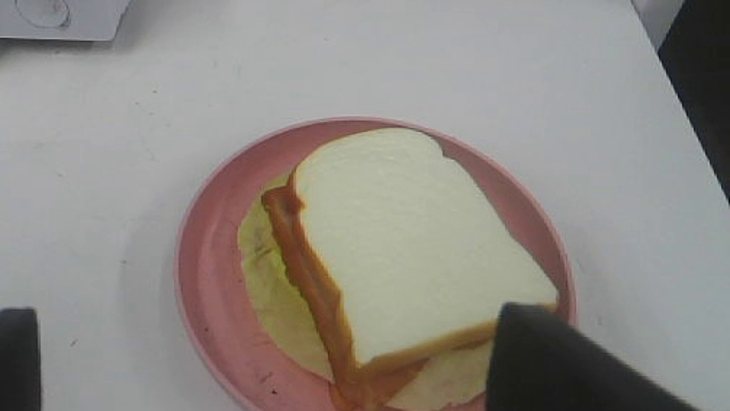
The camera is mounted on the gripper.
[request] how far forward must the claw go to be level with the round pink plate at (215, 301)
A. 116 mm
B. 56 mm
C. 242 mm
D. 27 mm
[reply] C
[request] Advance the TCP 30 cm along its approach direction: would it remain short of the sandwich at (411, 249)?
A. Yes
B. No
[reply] B
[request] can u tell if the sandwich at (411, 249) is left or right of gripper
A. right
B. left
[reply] A
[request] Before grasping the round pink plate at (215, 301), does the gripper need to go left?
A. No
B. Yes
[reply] B
